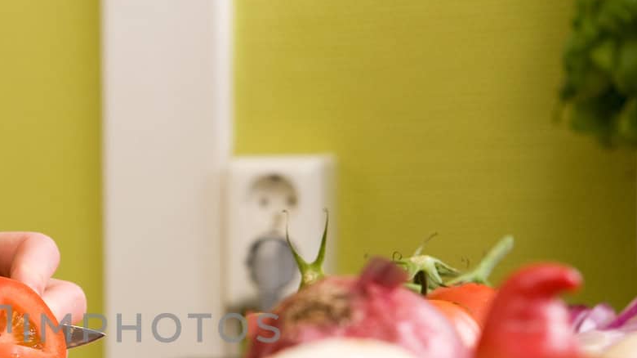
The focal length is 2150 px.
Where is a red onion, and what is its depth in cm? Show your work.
Pixel: (367, 321)
Edges: (265, 315), (455, 332)
Apparent size = sqrt((455 - 265)**2 + (332 - 315)**2) = 191 px
True size ~ 6.2 cm
Distance from the camera = focal length * true size / apparent size = 2150 * 6.2 / 191 = 69.8 cm
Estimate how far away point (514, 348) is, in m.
0.624
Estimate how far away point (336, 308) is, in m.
0.702
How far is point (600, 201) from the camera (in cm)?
155.6
